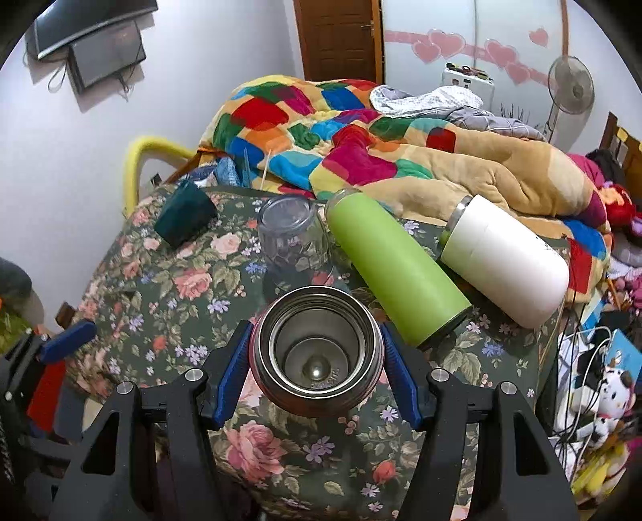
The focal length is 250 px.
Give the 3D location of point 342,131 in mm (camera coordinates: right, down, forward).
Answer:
(81, -367, 607)

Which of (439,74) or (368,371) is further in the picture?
(439,74)

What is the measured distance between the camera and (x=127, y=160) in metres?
0.950

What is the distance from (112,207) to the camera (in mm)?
952

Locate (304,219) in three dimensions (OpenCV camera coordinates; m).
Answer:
(-0.008, -0.039, 0.212)

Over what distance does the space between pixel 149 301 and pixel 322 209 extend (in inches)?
10.81

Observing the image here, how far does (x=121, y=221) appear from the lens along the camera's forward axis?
102.7 cm

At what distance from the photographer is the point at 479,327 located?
207 mm

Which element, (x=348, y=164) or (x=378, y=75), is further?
(x=378, y=75)

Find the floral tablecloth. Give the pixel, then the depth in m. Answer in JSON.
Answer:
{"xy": [168, 304], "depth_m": 0.282}

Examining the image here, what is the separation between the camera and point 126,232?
0.455 metres

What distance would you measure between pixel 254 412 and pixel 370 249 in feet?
0.610

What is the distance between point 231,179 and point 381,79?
1.757m

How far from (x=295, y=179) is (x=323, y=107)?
441 millimetres

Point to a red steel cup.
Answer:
(314, 348)

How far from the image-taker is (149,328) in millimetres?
264

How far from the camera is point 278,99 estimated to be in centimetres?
67.4

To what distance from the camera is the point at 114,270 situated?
409mm

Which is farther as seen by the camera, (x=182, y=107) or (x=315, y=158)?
(x=182, y=107)
